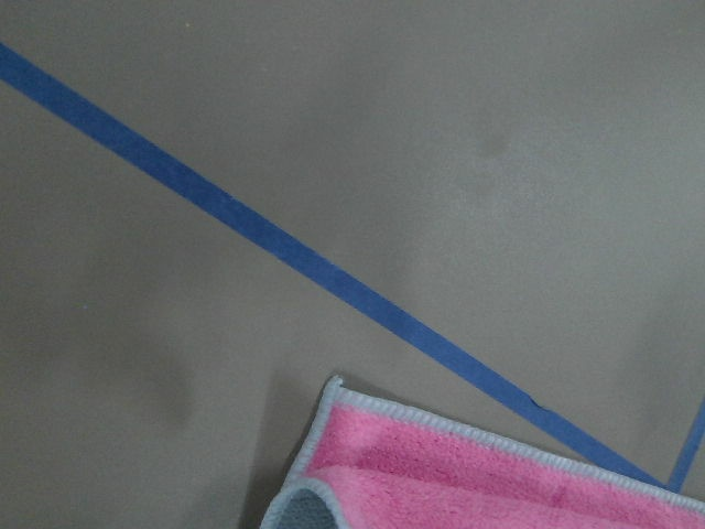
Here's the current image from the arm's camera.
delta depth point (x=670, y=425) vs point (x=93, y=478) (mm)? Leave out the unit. 82
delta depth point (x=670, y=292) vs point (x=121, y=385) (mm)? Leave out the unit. 78
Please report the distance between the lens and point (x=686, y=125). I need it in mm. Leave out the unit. 259
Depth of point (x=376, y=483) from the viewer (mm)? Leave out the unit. 200
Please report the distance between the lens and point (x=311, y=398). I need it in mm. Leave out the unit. 200
